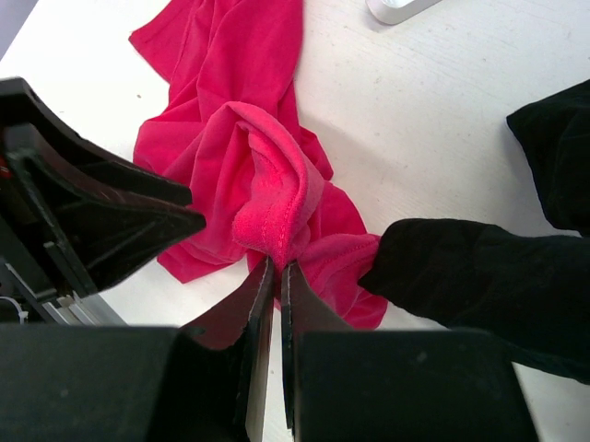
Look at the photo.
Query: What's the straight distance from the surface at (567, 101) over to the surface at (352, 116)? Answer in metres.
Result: That's roughly 0.166 metres.
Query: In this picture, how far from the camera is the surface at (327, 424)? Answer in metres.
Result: Close to 0.028 metres.
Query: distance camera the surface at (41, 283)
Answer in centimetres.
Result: Approximately 18.4 centimetres.
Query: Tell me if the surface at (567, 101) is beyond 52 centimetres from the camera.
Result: no
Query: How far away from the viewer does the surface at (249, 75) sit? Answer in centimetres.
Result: About 35.2 centimetres.
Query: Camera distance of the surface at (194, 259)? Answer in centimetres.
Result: About 35.0 centimetres from the camera.
